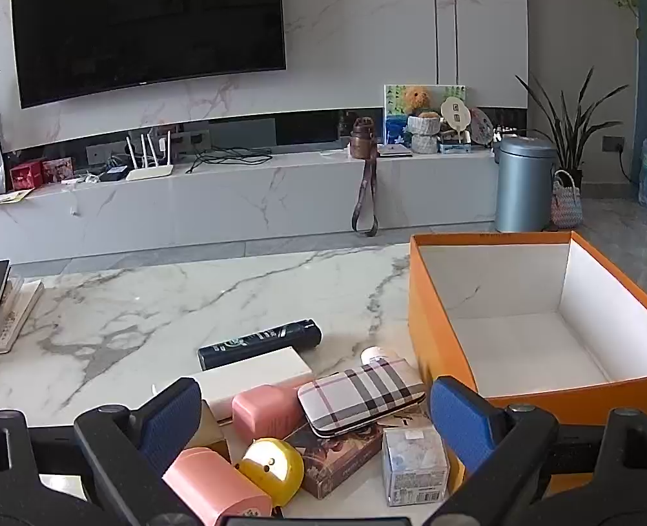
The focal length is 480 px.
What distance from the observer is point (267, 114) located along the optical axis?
80.58 inches

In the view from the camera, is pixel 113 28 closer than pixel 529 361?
No

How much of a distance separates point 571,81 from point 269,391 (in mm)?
2372

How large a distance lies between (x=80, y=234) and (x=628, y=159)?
2836mm

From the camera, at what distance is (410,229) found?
6.643 feet

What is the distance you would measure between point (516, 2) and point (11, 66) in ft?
7.77

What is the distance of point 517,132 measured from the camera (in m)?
2.11

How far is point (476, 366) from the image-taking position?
49.1 centimetres

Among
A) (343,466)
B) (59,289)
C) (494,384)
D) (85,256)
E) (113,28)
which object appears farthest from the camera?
(85,256)

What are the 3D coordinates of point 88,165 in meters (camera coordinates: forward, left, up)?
(1.989, 1.075, 0.449)

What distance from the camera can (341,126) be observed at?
212.7 cm

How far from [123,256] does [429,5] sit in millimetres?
1717

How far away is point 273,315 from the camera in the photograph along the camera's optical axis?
0.61m

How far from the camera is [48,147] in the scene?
1.93 metres

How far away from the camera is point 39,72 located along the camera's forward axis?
1702 millimetres

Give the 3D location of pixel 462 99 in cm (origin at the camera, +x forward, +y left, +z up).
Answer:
(206.8, -64.2, 75.1)

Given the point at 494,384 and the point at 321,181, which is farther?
the point at 321,181

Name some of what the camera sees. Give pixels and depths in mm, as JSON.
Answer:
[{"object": "yellow round toy", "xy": [275, 470], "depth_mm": 335}, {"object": "small printed carton", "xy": [414, 466], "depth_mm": 322}, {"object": "marble table", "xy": [159, 305], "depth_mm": 652}, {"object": "blue bin", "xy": [523, 185], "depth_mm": 1794}, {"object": "plaid case", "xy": [362, 395], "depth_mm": 393}, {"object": "orange box", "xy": [449, 350], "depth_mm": 354}]
